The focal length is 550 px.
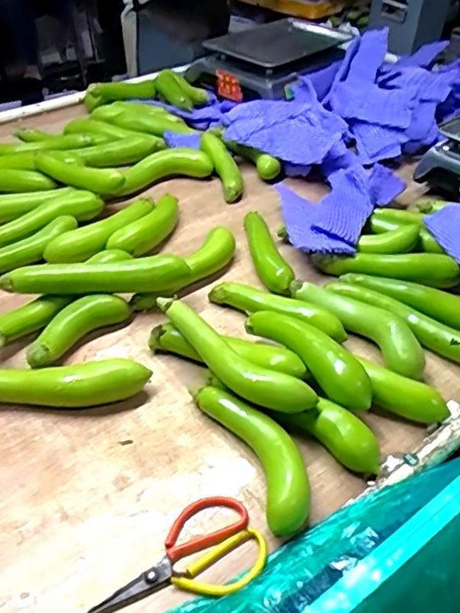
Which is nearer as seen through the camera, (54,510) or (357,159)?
(54,510)

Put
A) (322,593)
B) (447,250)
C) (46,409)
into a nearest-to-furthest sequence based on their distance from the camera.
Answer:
(322,593) → (46,409) → (447,250)

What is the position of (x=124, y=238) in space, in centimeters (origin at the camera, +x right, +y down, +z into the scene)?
(-16.8, -11.0, 87.3)

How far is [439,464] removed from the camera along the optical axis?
58.2 centimetres

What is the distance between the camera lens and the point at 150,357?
0.740 metres

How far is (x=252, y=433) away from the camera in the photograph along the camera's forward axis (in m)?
0.609

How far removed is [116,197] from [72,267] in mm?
272

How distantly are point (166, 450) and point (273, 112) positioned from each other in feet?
2.409

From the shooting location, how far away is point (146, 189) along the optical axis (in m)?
1.047

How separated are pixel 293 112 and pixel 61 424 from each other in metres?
0.761

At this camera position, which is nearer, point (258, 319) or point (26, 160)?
point (258, 319)

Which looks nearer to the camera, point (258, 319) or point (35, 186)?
point (258, 319)

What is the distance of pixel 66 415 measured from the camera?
0.658 meters

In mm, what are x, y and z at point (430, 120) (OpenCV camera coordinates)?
(434, -404, 1188)

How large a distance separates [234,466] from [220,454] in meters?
0.023

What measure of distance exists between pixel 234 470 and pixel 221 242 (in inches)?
15.16

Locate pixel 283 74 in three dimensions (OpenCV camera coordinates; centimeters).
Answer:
(12.6, -54.3, 127.7)

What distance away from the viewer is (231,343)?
0.689 meters

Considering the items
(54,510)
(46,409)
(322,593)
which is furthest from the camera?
(46,409)

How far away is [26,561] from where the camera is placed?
534mm

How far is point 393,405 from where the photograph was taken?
64.8 cm

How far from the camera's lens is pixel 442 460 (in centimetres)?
59.3

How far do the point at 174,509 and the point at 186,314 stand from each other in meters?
0.235
